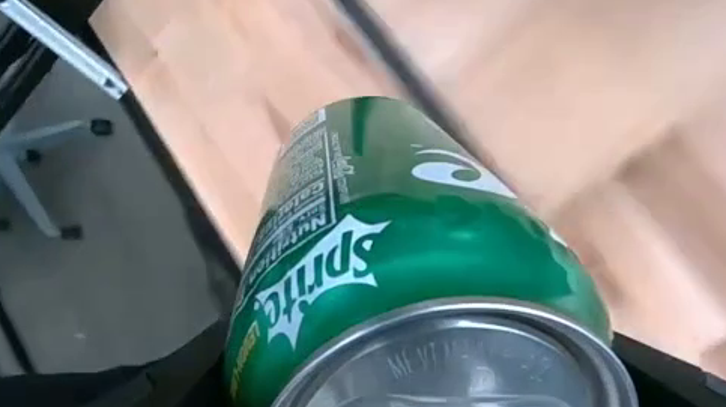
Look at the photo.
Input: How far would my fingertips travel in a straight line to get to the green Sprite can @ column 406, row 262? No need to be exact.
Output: 5 centimetres.
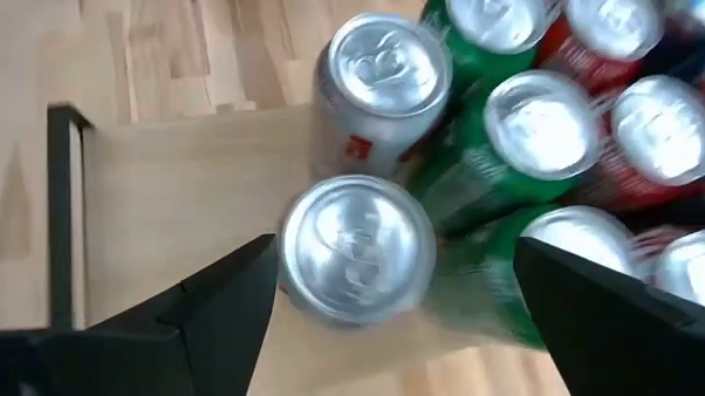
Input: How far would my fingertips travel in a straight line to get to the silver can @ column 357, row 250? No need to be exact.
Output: 4 centimetres.
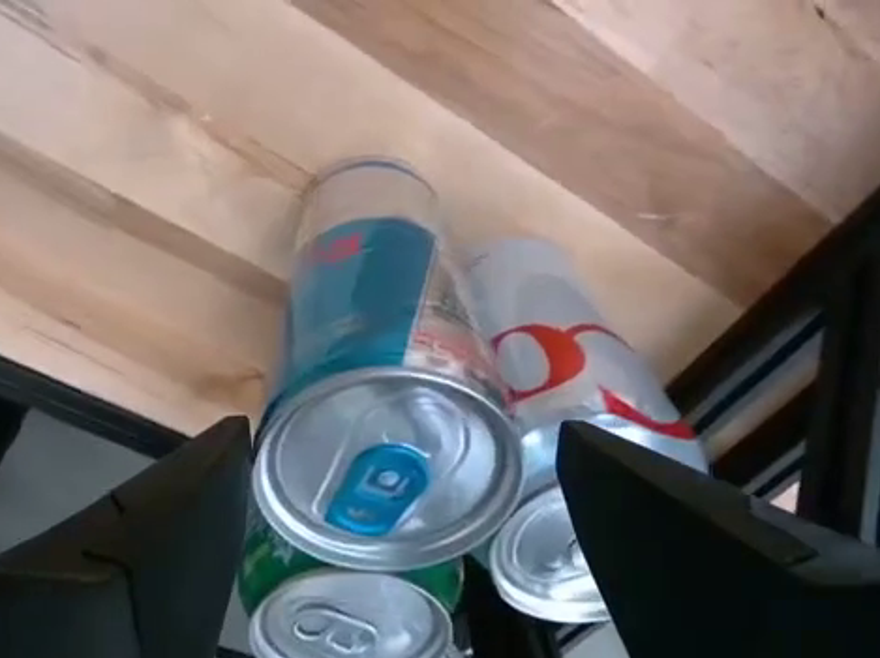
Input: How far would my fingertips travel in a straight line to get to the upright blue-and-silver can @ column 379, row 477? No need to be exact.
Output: 2 centimetres.
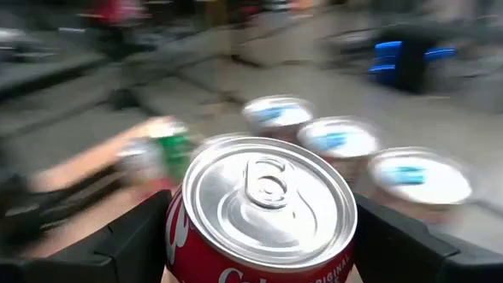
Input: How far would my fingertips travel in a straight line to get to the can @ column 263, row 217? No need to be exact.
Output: 3 centimetres.
